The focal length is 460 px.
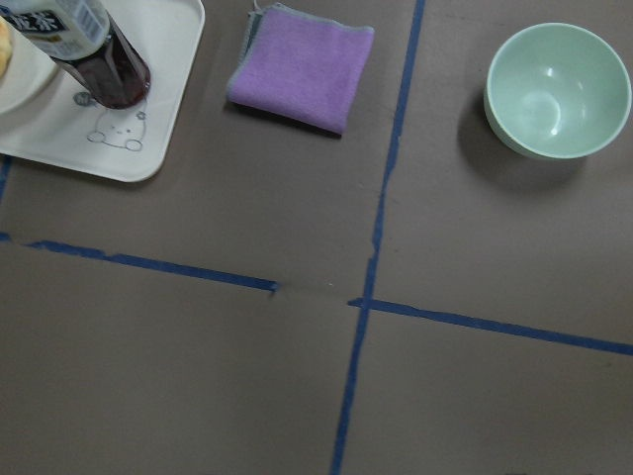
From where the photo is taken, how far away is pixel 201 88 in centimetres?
49.0

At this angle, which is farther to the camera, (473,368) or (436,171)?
(436,171)

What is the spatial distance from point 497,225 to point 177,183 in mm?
332

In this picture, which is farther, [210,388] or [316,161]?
[316,161]

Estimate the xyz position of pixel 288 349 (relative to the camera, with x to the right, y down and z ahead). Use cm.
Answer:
(-2.9, 11.1, 44.8)

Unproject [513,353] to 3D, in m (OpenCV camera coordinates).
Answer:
(0.192, 0.115, 0.448)

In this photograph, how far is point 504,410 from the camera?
0.440 metres

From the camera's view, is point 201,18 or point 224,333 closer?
point 224,333

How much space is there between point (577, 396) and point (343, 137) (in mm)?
345

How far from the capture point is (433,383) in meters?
0.443

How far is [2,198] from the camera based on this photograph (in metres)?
0.472

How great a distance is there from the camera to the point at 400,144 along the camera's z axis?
0.480 meters

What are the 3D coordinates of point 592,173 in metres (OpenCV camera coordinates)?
(0.286, -0.065, 0.475)

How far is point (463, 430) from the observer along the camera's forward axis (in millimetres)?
437

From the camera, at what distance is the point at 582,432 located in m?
0.436

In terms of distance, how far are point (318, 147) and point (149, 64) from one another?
0.205 meters

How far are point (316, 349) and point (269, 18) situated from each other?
1.152 feet

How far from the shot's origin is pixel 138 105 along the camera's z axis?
486 mm

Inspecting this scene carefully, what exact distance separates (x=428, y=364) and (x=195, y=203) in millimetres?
284

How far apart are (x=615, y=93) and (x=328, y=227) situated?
0.996ft

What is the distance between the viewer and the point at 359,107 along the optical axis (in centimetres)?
48.6
